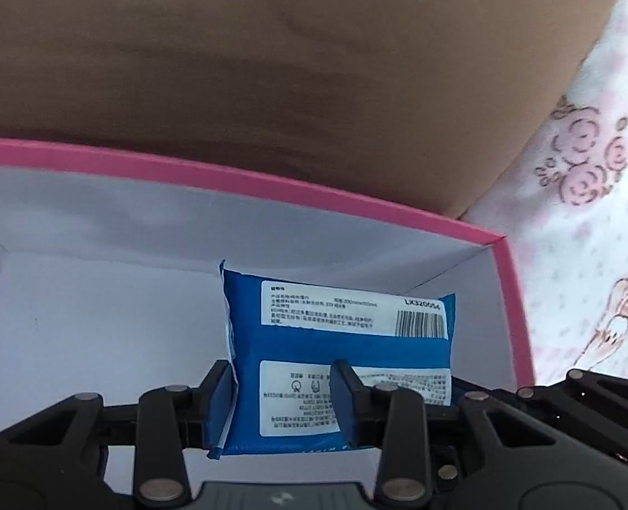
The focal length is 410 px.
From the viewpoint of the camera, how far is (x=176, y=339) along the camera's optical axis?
0.22 metres

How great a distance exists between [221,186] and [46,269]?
130 mm

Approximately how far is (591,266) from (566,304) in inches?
1.46

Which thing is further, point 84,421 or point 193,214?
point 193,214

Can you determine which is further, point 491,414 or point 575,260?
point 575,260

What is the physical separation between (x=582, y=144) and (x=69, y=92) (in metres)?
0.29

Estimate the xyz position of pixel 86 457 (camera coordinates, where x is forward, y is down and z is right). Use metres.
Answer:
(0.065, 0.039, -0.044)

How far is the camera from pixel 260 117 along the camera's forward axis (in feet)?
0.54

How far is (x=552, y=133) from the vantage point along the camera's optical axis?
0.783 feet

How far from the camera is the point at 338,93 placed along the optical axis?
166 mm

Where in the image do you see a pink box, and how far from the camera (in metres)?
(220, 172), 0.159 metres

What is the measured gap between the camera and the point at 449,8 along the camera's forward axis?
143 mm

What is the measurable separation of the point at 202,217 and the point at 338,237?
6.9 centimetres

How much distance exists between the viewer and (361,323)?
6.11 inches

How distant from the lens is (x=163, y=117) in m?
0.15

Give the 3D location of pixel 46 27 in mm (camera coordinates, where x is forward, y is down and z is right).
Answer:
(112, -87, -96)

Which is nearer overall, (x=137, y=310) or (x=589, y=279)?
(x=137, y=310)

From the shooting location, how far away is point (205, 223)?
0.19m
